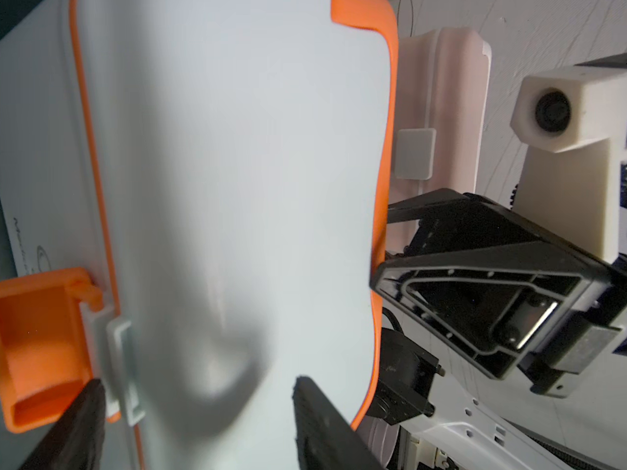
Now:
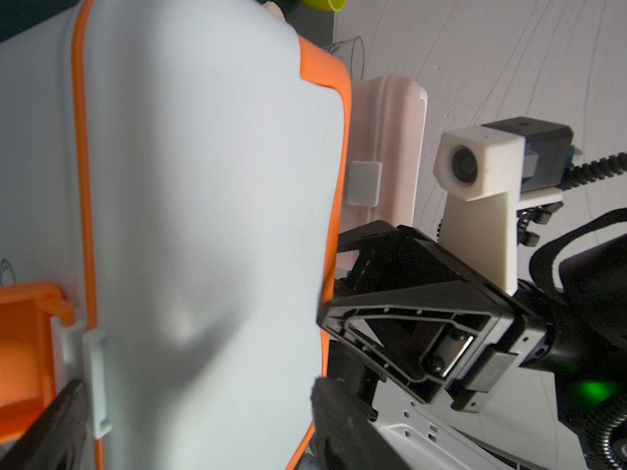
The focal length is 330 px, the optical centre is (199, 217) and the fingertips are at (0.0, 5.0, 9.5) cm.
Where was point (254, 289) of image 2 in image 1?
[291, 260]
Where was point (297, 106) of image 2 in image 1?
[331, 55]
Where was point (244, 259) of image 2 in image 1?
[275, 230]
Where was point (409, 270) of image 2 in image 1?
[477, 237]
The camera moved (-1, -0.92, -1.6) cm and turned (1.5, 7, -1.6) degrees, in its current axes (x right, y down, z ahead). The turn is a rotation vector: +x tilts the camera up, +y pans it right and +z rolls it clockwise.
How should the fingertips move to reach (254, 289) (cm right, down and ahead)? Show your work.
Same point in image 1: (291, 260)
Lens distortion: small
Without the rotation = (291, 260) rotated by (-1.5, -7, 1.6) degrees = (248, 270)
Disparity in y = 270 - 289 = -19 px
Pixels from centre = 270 - 217 = 53 px
Depth = (focal length * move down - pixels from centre * move ahead) / disparity = (330 * (-0.92) - 53 * (-1.6)) / (-19) = (-303.6 - (-84.8)) / (-19) = -218.8 / (-19) = 11.5 cm
Right of the camera = (x - centre x) * depth / focal length = (254 - 199) * 11.5 / 330 = 1.9 cm
Down from the camera = (y - centre y) * depth / focal length = (289 - 217) * 11.5 / 330 = 2.5 cm
From the fingertips = (right, down, depth) - fingertips = (1.9, 2.5, 11.5) - (0.0, 5.0, 9.5) = (1.9, -2.5, 2.0) cm
Between the fingers? no
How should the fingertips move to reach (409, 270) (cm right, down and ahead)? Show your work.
Same point in image 1: (477, 237)
Lens distortion: small, but non-square pixels can throw off triangulation
Depth by eye ≈ 20.9 cm
Right of the camera ≈ 13.4 cm
Down from the camera ≈ 3.2 cm
From the fingertips = (right, down, depth) - fingertips = (13.4, 3.2, 20.9) - (0.0, 5.0, 9.5) = (13.4, -1.8, 11.4) cm
Between the fingers? no
